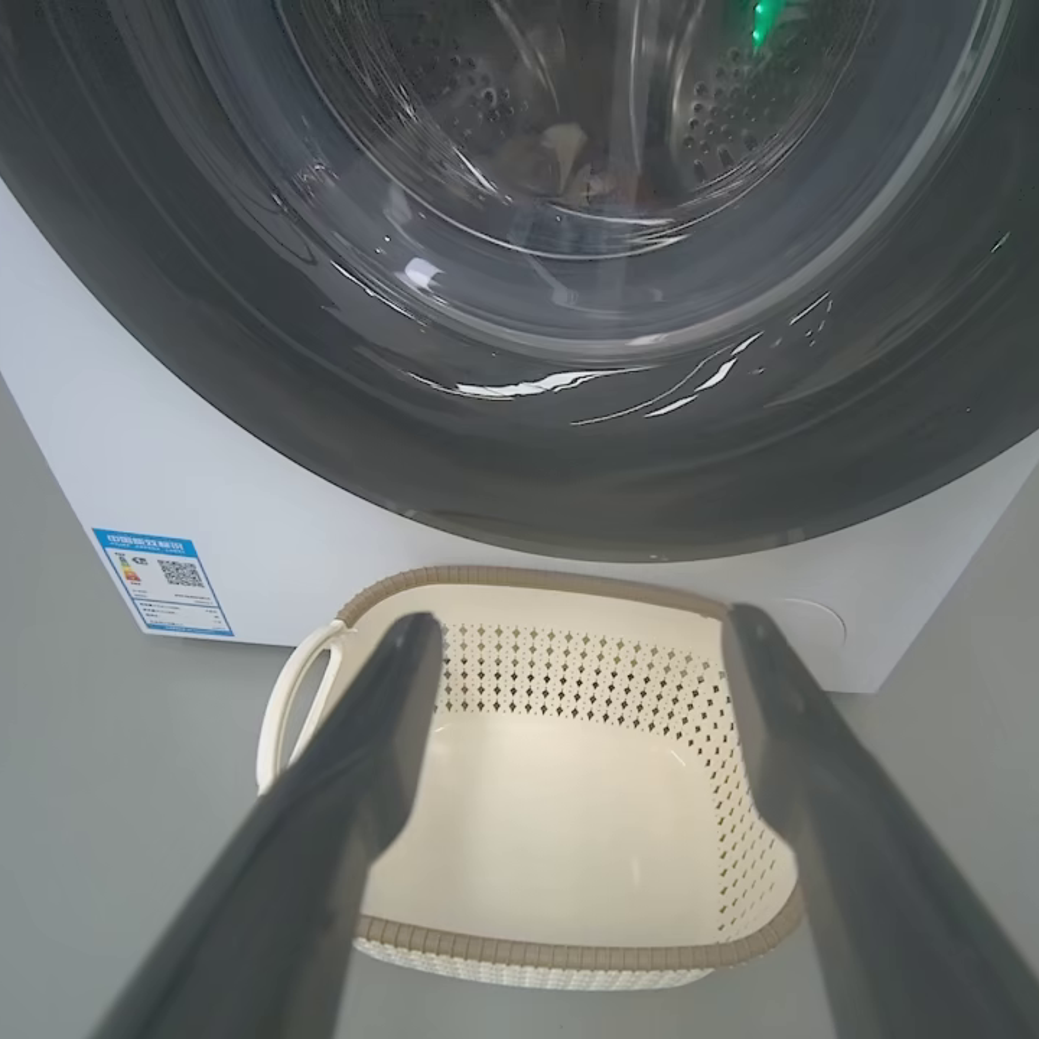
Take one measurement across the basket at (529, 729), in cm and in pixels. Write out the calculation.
True size ≈ 22.3 cm
Opposite edges: (529, 572), (529, 986)
Apparent size = 986 - 572 = 414 px
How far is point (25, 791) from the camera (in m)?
0.458
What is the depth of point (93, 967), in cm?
39.1
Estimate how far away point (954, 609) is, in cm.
65.1
